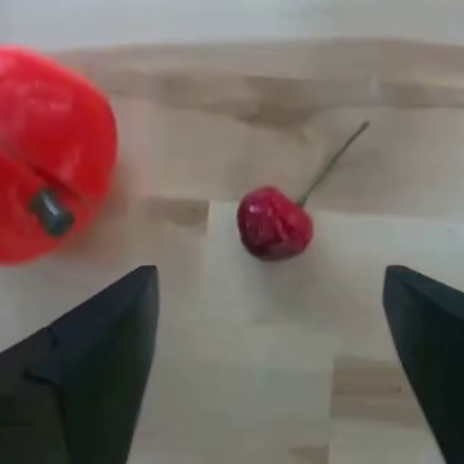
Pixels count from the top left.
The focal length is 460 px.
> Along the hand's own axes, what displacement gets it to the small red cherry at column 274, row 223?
1 mm to the left, 4 mm up and 27 mm forward to get there.
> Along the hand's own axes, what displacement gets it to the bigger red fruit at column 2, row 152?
69 mm to the left, 28 mm up and 14 mm forward to get there.
